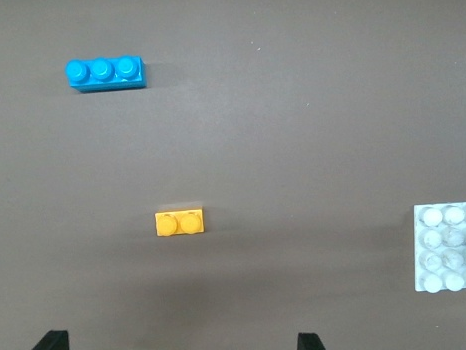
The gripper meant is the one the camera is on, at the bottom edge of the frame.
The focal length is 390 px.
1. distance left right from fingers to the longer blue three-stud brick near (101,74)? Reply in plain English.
It's 12.7 centimetres left.
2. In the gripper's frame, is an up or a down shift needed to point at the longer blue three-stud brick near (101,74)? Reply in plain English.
You'd move up.
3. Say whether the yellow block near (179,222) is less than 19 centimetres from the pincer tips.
No.
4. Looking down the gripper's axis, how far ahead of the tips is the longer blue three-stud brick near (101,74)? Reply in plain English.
33.8 centimetres more.
